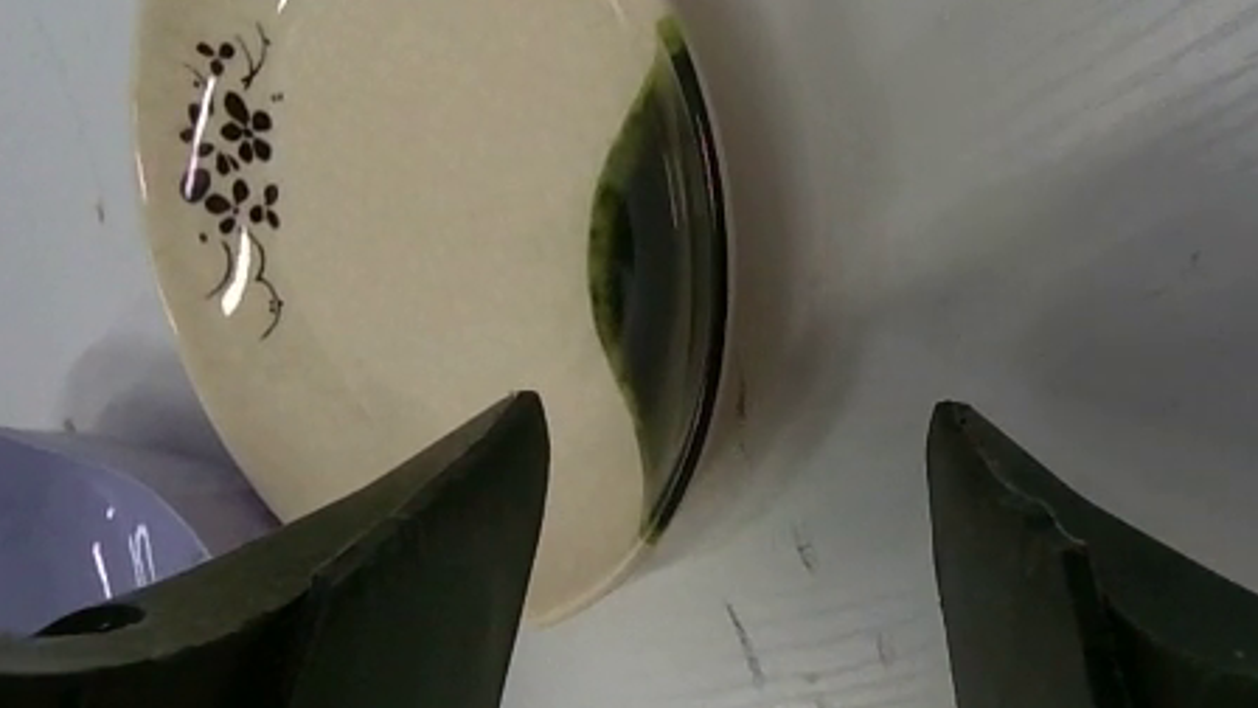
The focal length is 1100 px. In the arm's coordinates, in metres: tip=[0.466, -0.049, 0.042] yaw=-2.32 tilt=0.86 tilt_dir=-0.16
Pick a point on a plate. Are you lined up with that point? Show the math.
Plate: pixel (428, 161)
Spot straight below the gripper: (829, 385)
Offset right in the image ≈ -0.085 m
Offset up in the image ≈ 0.030 m
Image right, in the arm's axes = (cos(yaw), sin(yaw)) = (cos(-2.32), sin(-2.32)) = (-0.681, -0.732)
Image up, in the arm's axes = (-sin(yaw), cos(yaw)) = (0.732, -0.681)
Move = offset right × image right + offset up × image up = -0.085 × (-0.681, -0.732) + 0.030 × (0.732, -0.681) = (0.080, 0.042) m
Goal = tip + move = (0.466, -0.049) + (0.080, 0.042) = (0.546, -0.007) m
Distance to move = √(0.080² + 0.042²) = 0.090 m
Lined up (within 0.02 m)? 0.090 ≥ 0.02, so no
